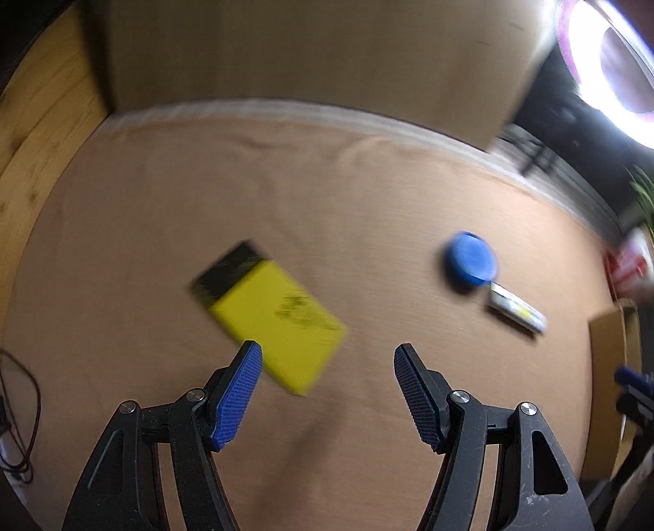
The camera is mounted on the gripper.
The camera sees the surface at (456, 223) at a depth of 8.3 in.
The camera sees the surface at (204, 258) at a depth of 6.3 in.
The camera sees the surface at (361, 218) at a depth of 7.6 in.
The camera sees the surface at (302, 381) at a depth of 5.6 in.
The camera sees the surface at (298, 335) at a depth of 6.0 in.
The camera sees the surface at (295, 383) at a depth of 5.6 in.
